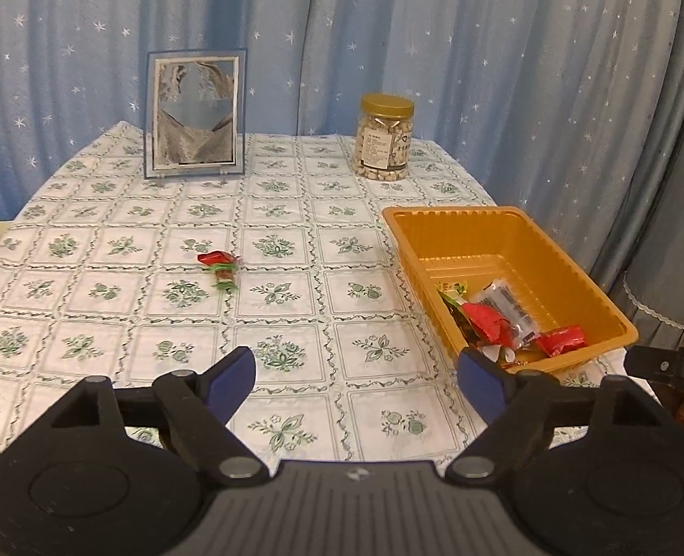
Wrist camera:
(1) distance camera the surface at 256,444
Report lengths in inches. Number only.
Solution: 11.5
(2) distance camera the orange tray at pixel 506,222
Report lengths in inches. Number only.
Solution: 20.4
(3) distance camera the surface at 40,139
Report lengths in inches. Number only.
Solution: 29.7
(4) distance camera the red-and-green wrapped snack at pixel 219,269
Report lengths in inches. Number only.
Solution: 17.3
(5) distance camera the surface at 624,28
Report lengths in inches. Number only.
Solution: 32.2
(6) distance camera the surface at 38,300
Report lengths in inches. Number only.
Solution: 14.5
